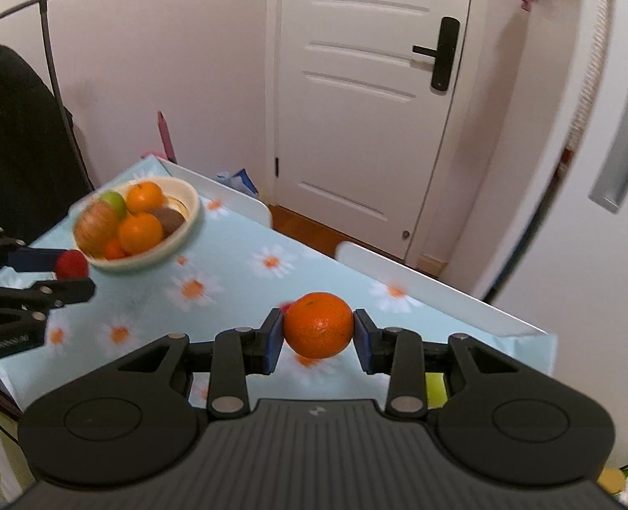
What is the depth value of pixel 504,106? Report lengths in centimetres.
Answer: Close to 81 cm.
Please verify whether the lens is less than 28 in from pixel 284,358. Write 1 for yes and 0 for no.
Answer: 1
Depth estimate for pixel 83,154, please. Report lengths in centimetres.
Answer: Estimated at 71 cm.
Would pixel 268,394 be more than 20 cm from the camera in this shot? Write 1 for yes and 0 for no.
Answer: 1
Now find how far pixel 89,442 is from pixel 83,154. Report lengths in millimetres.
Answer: About 1008 mm, straight-line.
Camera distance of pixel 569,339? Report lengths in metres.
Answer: 0.32 m from the camera.
